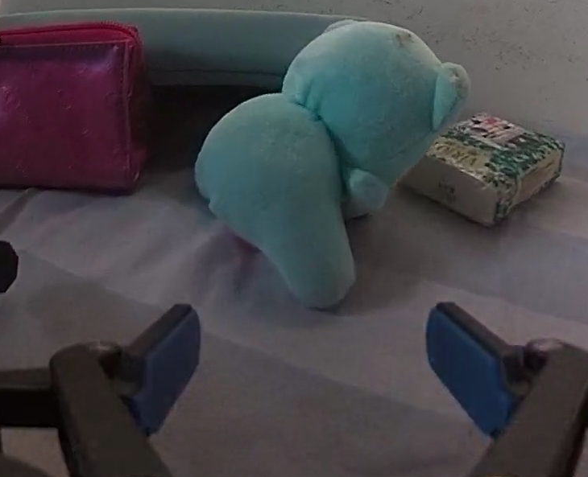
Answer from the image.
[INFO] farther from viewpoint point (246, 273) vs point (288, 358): Point (246, 273).
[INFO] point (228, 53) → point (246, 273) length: 10.3 centimetres.
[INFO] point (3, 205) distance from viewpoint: 24.7 centimetres.
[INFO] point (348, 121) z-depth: 20.6 centimetres.
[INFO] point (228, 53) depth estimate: 26.0 centimetres.
